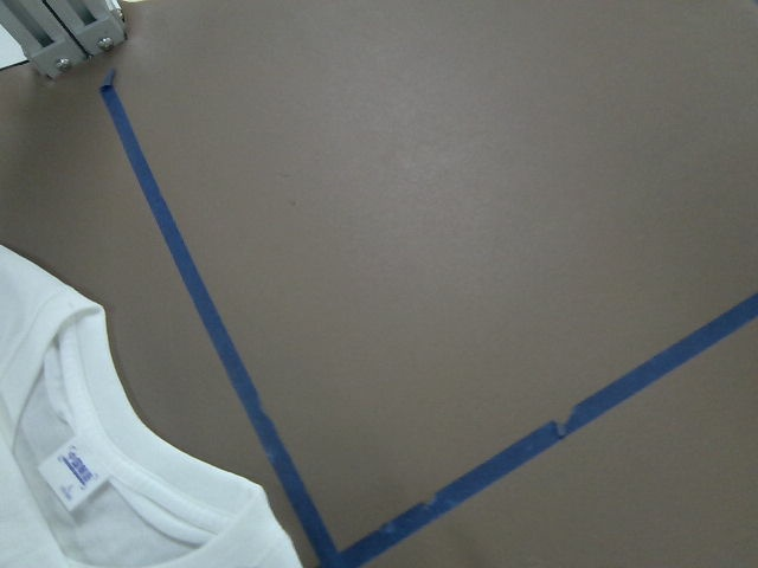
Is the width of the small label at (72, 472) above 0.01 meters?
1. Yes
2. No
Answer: 1
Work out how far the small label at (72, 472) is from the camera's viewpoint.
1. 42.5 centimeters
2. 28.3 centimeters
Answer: 2
